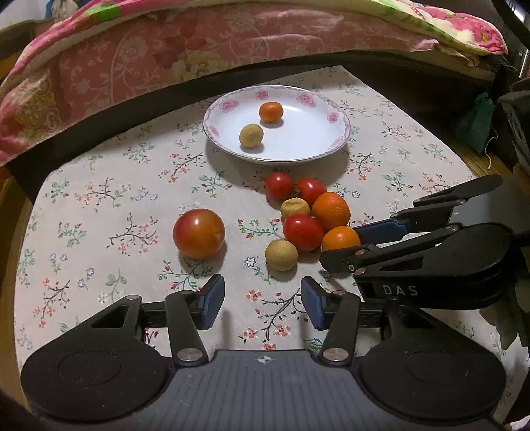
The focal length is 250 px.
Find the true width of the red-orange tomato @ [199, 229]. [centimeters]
~4.2 centimeters
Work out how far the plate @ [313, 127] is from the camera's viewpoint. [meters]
~0.315 meters
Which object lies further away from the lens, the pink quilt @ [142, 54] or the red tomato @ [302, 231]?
the pink quilt
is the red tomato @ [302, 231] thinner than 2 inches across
yes
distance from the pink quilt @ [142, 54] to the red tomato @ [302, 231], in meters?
~0.318 meters
